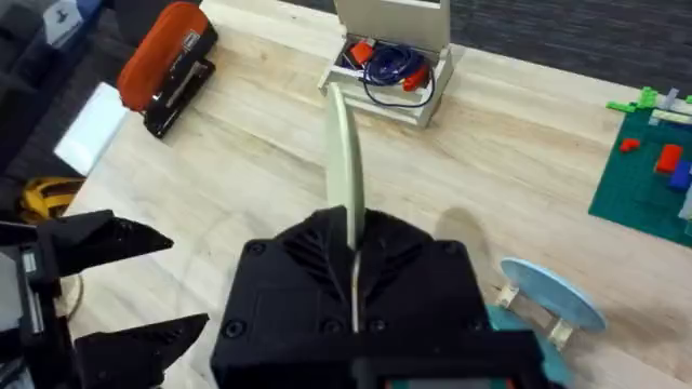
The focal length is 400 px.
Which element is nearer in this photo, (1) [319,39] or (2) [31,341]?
(2) [31,341]

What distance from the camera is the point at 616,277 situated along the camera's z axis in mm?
456

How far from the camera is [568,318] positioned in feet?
1.392

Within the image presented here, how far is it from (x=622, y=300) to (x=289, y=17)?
27.72 inches

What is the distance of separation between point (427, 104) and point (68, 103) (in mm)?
2501

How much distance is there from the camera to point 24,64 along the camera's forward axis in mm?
2059

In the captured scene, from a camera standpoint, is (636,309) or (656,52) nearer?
(636,309)

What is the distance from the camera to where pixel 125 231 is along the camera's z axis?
38.1cm

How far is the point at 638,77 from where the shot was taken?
1.344 meters

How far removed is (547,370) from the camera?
36.2 centimetres

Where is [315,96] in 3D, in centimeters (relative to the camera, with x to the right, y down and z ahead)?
(-6.2, -16.0, 68.6)

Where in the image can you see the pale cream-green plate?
(345, 162)

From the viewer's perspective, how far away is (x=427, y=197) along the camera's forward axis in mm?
562

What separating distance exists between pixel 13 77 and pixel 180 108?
1.868m

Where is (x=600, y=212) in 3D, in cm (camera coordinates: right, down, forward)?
(30.4, 2.9, 48.1)

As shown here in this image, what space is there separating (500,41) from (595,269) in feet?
4.366

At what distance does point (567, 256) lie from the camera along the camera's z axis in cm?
48.0

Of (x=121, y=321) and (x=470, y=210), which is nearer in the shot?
(x=470, y=210)
